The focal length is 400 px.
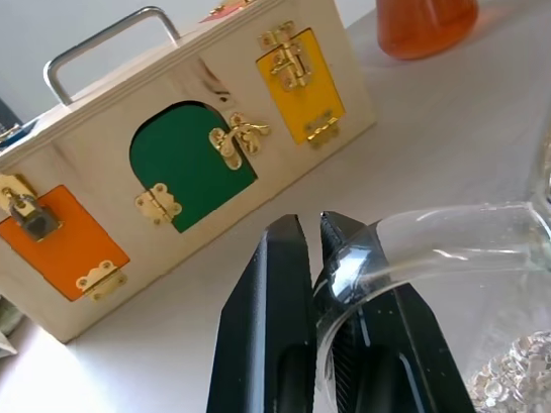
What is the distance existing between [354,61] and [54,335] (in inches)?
11.31

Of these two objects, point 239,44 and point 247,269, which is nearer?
point 247,269

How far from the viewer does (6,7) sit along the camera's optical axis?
0.520 meters

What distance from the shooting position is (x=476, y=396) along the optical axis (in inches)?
5.18

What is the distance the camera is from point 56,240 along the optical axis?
248mm

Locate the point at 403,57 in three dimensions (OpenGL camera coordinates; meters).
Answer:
(0.126, 0.147, -0.390)

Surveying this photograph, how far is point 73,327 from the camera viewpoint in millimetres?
270

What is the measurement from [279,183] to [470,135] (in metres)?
0.134

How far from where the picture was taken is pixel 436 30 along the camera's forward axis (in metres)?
0.359

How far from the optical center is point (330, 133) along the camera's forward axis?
307 mm

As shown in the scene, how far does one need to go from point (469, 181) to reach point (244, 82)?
0.497 feet

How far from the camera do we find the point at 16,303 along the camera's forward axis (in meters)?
0.250

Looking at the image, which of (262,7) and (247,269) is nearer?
(247,269)

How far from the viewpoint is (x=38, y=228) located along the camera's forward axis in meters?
0.239

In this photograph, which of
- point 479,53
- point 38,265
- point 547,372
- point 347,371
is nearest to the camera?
point 347,371

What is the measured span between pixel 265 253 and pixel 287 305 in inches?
0.57

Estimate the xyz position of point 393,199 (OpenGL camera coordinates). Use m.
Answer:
(0.072, 0.004, -0.244)

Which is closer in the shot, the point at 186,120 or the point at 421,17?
the point at 186,120

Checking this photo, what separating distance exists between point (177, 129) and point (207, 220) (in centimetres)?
6.9

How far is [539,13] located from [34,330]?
0.501 m

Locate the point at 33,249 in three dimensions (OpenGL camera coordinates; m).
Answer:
(-0.149, -0.027, -0.244)

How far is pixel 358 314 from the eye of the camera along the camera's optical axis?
0.218 ft

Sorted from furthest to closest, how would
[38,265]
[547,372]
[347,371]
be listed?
[38,265]
[547,372]
[347,371]
